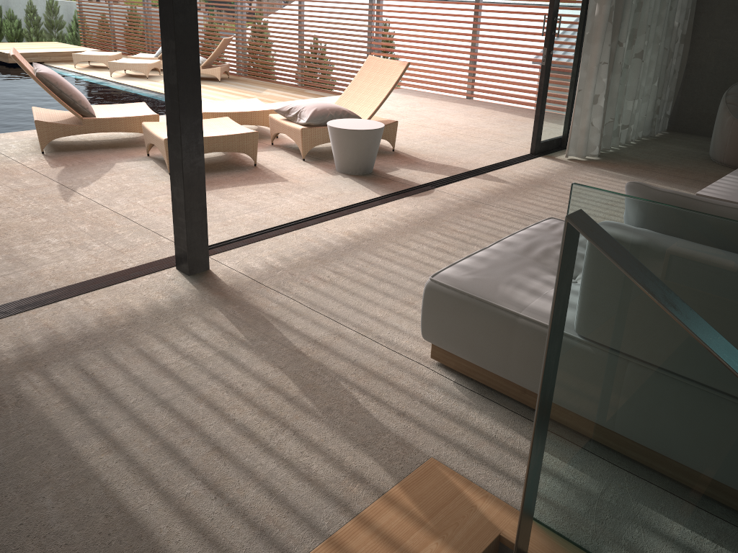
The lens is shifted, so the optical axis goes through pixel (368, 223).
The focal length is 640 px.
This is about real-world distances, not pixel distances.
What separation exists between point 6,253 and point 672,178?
5006 mm

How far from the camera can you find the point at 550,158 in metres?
6.00

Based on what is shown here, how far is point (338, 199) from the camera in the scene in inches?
181

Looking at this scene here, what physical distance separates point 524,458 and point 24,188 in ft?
13.1

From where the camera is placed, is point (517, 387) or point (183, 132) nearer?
point (517, 387)

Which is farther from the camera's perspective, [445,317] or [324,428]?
[445,317]

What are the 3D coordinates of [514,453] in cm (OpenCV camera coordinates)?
(47, 74, 206)

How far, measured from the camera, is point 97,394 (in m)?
2.26

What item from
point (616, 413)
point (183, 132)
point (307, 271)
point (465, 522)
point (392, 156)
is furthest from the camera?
point (392, 156)

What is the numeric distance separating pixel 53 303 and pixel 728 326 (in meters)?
2.68

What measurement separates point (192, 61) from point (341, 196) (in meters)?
1.91

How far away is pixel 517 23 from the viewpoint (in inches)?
664

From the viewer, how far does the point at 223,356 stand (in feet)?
8.29

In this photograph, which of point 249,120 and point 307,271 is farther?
point 249,120

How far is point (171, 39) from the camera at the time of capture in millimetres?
2850

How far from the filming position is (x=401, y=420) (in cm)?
220

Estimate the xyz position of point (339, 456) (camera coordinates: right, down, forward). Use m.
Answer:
(-0.09, 0.74, 2.01)

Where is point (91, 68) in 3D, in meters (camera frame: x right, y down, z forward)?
(-5.80, -3.23, 13.34)

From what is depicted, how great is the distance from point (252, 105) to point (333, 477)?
5.17 meters

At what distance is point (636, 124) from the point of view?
6.74 m

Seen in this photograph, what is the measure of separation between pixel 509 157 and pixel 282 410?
14.3 ft

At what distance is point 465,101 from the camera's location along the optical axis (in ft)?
30.2

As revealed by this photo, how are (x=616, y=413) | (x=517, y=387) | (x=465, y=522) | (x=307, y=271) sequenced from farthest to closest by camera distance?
(x=307, y=271) > (x=517, y=387) > (x=465, y=522) > (x=616, y=413)
